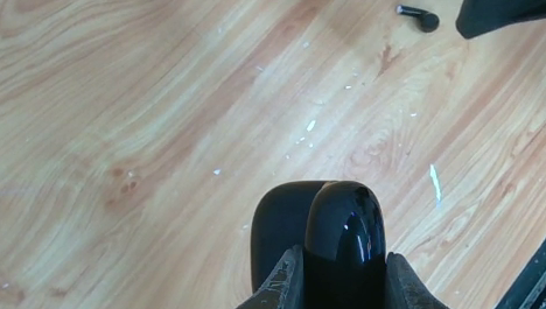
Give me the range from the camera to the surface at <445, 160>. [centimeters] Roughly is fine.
Estimated at 37 cm.
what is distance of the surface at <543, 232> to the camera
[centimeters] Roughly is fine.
Looks like 39 cm.
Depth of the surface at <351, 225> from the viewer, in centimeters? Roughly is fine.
13 cm from the camera.
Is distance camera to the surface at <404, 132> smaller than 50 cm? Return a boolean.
true
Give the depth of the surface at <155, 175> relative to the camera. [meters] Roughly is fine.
It's roughly 0.33 m from the lens.
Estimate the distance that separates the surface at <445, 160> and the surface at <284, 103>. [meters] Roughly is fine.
Around 0.13 m, point to point.
